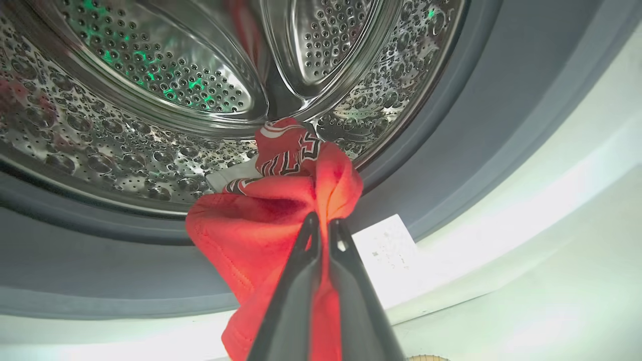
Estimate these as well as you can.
Operator: What's the depth to the point at (493,300), in metres?
Robot: 0.413
Operator: What's the depth to the point at (524,199), in metres?
Robot: 0.167
Operator: What's the depth to the point at (592,167), in metres?
Robot: 0.140
Operator: What's the depth to the point at (521,37), in metres?
Robot: 0.089
Operator: What's the depth to the point at (512,12), in metres?
Robot: 0.089
Operator: What's the depth to the point at (50,224), in metres?
Robot: 0.149
Operator: What's the as-the-crow-flies distance from the point at (512,12) to the point at (481,91), in metres?
Robot: 0.033
Operator: Estimate the distance that separates the point at (521,37) and the point at (493,300). In metres, please.
Robot: 0.474
